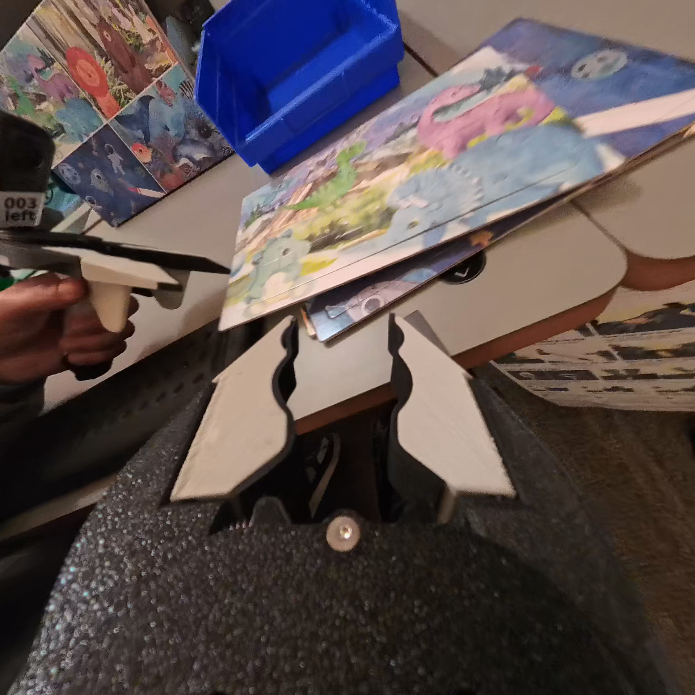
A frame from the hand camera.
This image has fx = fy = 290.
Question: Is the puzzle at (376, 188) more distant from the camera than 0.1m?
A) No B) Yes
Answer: B) Yes

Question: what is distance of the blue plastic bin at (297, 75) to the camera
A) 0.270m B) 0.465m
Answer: B) 0.465m

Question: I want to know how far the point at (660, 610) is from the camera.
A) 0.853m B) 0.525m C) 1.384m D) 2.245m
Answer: B) 0.525m

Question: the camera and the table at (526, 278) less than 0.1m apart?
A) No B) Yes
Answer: A) No

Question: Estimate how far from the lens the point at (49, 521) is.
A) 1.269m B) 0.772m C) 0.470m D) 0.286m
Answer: D) 0.286m

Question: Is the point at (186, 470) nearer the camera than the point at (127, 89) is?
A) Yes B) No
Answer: A) Yes

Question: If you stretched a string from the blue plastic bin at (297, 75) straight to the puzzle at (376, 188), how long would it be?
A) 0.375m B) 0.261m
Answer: A) 0.375m

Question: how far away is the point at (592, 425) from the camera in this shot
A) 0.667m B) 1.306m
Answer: A) 0.667m

